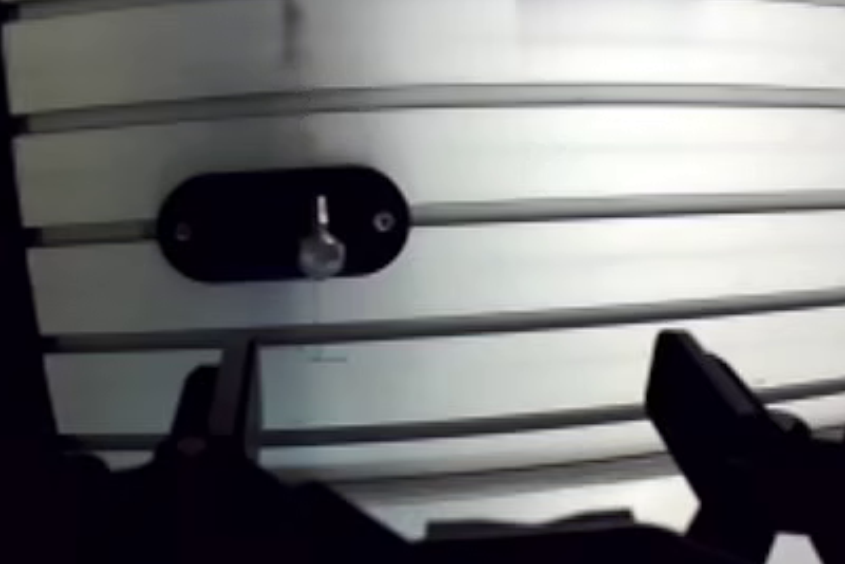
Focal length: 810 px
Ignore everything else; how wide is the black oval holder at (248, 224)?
0.045 m

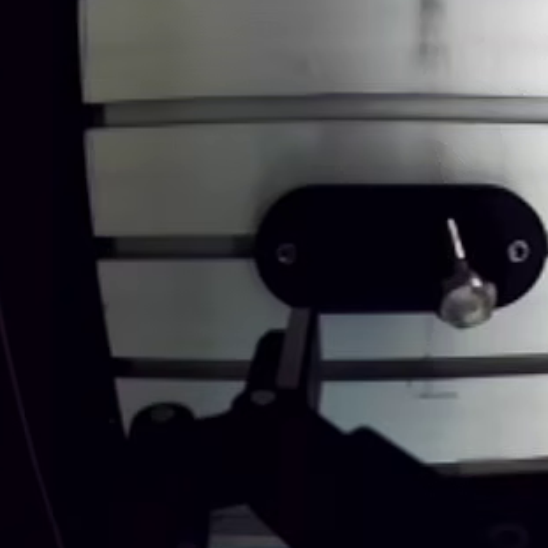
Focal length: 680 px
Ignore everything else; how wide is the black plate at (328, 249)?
0.044 m

